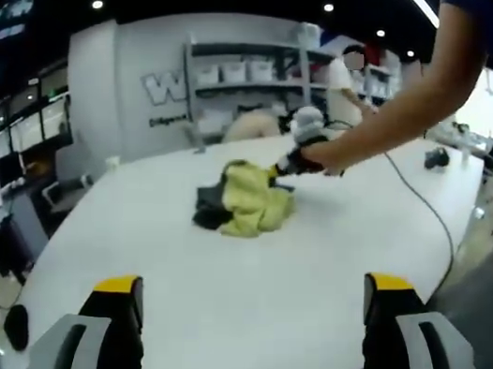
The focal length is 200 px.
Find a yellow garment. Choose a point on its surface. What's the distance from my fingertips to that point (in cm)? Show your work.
Where the fingertips would meet: at (244, 267), depth: about 12.4 cm
Yellow garment: at (261, 208), depth: about 38.6 cm
Forward = object depth - fingertip depth = 38.6 - 12.4 = 26.2 cm
Right of the fingertips: about 2.7 cm
Down from the fingertips: about -1.5 cm
Total distance = sqrt(forward^2 + right^2 + down^2) = sqrt(26.2^2 + 2.7^2 + (-1.5)^2) = 26.4 cm
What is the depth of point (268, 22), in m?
2.43
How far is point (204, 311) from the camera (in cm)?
21.2
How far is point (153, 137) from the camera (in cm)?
246.9
